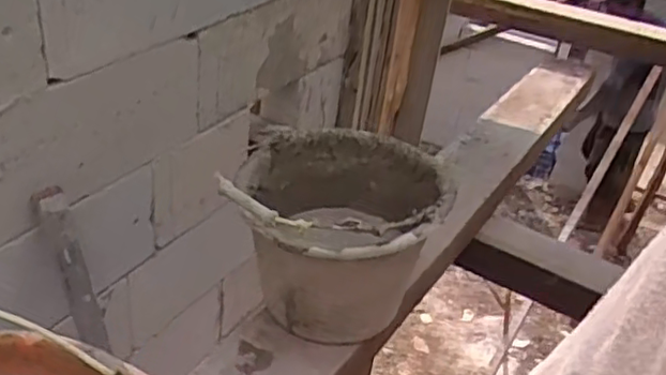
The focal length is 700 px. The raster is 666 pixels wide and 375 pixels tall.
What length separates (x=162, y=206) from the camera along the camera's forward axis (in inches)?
48.73

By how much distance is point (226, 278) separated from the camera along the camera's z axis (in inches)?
60.63

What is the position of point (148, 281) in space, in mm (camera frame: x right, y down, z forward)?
(-335, 170, 1272)

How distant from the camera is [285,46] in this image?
139.8 cm

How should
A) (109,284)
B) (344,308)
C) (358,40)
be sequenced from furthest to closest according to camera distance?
(358,40), (109,284), (344,308)

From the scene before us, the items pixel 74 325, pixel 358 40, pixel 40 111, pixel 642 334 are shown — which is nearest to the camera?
pixel 642 334

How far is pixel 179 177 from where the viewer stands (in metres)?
1.247

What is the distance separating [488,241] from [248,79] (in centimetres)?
54.0

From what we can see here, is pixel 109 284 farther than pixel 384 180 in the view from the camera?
Yes

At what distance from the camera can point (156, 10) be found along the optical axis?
1.044 m

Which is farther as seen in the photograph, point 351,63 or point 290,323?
point 351,63

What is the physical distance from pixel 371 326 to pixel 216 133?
1.799 feet

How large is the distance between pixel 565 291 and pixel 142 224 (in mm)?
760

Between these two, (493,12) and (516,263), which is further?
(493,12)

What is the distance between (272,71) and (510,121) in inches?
21.92

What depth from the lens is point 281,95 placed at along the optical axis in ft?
4.917

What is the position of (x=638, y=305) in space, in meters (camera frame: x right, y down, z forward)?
(0.119, 0.046, 0.272)

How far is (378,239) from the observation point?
2.528 ft

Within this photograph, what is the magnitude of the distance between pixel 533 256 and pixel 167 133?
679 millimetres

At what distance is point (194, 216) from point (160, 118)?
207 mm

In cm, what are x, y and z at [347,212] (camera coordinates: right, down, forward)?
(2.1, 3.7, 102.4)

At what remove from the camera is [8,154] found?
3.022 feet

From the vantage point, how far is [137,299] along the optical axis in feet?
4.154
